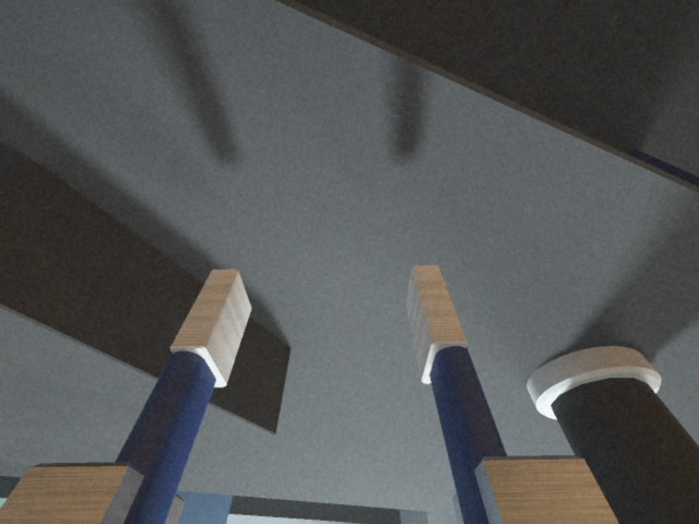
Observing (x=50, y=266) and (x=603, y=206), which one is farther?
(x=603, y=206)

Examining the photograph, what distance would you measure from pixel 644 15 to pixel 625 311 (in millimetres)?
747

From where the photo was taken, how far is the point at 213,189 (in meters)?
0.141

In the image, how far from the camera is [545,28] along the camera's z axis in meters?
0.584

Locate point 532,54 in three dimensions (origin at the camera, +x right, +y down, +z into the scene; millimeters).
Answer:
(383, -435, 610)

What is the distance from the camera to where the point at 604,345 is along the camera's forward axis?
22.4 cm

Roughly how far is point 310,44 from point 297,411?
30.1cm

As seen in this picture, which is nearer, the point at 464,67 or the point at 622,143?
the point at 464,67

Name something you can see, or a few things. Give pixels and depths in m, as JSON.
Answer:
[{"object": "box", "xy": [103, 333], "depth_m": 0.125}]

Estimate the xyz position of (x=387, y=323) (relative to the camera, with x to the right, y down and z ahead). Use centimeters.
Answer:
(2.7, 4.4, 20.7)

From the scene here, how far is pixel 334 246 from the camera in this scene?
6.41 inches

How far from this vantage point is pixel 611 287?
7.24 inches

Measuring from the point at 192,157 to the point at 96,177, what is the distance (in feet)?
0.162

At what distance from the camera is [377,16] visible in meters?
0.572

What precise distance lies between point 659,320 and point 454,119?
217mm

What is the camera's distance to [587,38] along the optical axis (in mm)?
594

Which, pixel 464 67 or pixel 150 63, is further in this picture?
pixel 464 67

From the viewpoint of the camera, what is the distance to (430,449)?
0.366 metres
